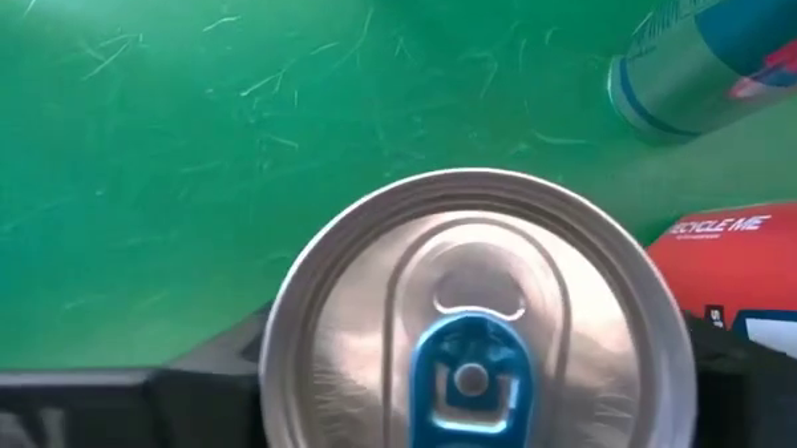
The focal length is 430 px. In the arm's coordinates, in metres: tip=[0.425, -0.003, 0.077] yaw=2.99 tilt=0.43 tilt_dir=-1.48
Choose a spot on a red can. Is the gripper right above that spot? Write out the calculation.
Red can: at (751, 261)
Spot straight below the gripper: (465, 282)
Offset right in the image ≈ 0.079 m
Offset up in the image ≈ 0.005 m
Image right, in the arm's axes = (cos(yaw), sin(yaw)) = (cos(2.99), sin(2.99)) = (-0.989, 0.151)
Image up, in the arm's axes = (-sin(yaw), cos(yaw)) = (-0.151, -0.989)
Move = offset right * image right + offset up * image up = 0.079 * (-0.989, 0.151) + 0.005 * (-0.151, -0.989) = (-0.079, 0.007) m
New position = tip + move = (0.425, -0.003) + (-0.079, 0.007) = (0.346, 0.004) m
Distance to move = sqrt((-0.079)^2 + 0.007^2) = 0.079 m
Lined up (within 0.02 m)? 0.079 >= 0.02, so no
